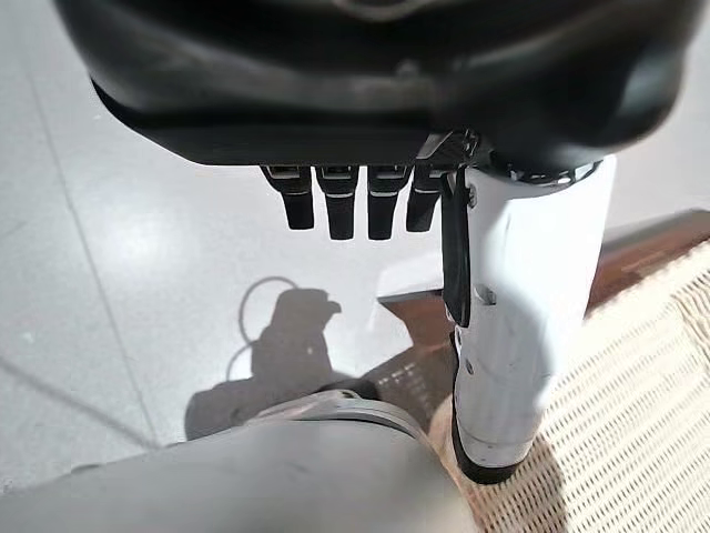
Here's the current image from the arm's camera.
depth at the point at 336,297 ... 61 centimetres
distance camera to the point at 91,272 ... 54 centimetres
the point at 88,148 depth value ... 58 centimetres
